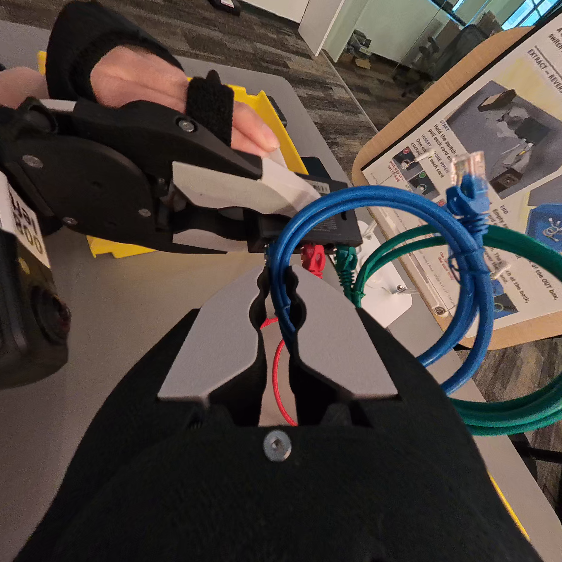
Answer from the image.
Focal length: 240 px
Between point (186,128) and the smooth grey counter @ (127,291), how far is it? From the smooth grey counter @ (127,291) to point (186,128) it is 25.6 cm.
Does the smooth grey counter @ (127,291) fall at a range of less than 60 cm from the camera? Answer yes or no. Yes
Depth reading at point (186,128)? The distance between the lens and point (186,128) is 9.9 cm.
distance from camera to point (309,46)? Point (309,46) appears at a camera distance of 266.9 cm.
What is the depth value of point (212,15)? The range from the camera to point (212,15) is 200.9 cm.
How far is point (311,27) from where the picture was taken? Point (311,27) appears at a camera distance of 258.0 cm.
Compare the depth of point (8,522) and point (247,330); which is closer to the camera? When point (8,522) and point (247,330) are compared by distance to the camera, the closer is point (247,330).
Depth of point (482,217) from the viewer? The distance from the camera to point (482,217) is 11.7 cm.
